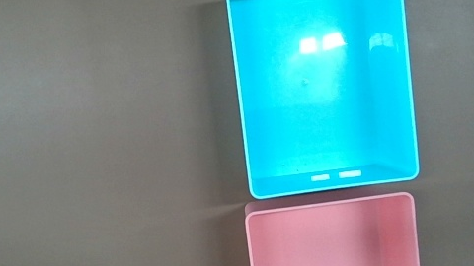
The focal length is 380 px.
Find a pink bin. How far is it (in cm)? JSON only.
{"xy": [353, 248], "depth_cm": 63.8}
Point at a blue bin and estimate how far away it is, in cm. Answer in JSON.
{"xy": [318, 28], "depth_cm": 62.6}
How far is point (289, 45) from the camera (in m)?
0.628
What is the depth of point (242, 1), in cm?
62.5
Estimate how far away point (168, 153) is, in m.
0.637
